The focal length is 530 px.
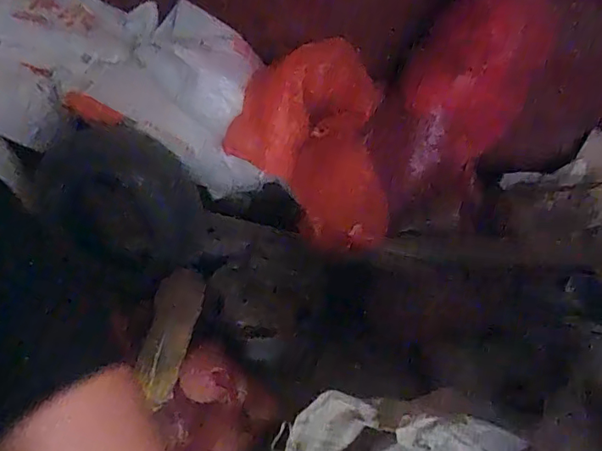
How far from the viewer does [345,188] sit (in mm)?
1449

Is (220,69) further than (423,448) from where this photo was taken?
Yes

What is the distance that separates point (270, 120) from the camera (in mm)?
1462

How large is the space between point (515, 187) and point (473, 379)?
710mm

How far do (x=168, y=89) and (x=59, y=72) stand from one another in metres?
0.38

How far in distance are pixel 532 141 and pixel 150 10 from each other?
1.25m

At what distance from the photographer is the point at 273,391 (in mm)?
1299

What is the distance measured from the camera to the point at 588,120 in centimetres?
150.6

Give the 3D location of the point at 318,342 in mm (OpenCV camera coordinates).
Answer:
(51, 341, 1543)

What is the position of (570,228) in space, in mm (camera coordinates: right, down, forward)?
(840, 9, 1658)

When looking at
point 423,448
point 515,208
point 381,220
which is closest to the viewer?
point 423,448

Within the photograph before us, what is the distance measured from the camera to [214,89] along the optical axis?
154.5cm

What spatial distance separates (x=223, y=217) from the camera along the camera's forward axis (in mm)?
1640

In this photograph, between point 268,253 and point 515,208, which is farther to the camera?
point 515,208

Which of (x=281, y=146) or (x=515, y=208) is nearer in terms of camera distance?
(x=281, y=146)

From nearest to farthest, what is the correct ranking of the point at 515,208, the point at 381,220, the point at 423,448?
the point at 423,448 → the point at 381,220 → the point at 515,208

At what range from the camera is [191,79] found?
1566 millimetres

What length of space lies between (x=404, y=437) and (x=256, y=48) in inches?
49.48

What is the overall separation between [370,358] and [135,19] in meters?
1.25

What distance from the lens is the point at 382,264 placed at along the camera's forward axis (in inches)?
59.23

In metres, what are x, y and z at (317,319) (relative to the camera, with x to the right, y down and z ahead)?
(0.046, 0.263, 1.489)

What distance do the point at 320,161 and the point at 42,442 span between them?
1.21 metres

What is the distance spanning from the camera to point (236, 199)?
5.290 ft
